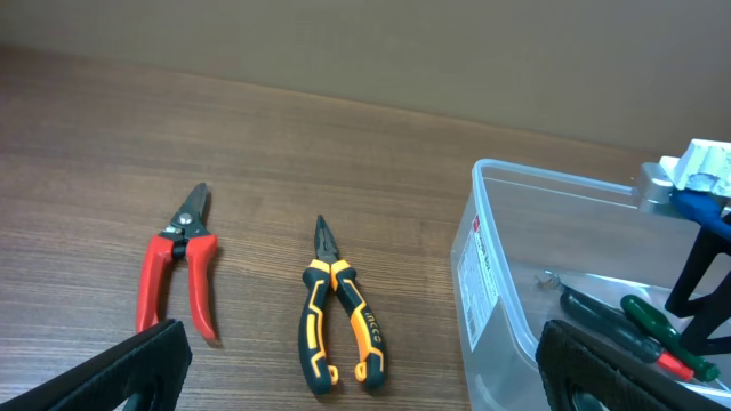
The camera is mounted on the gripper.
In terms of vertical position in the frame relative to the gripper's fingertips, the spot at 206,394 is further down.
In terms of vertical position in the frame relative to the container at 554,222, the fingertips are further down.
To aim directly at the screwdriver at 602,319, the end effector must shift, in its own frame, down.
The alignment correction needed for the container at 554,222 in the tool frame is 168 mm right and 85 mm down.
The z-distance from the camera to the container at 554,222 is 329 mm.
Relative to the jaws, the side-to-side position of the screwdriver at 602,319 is 194 mm right.
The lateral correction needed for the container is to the right.
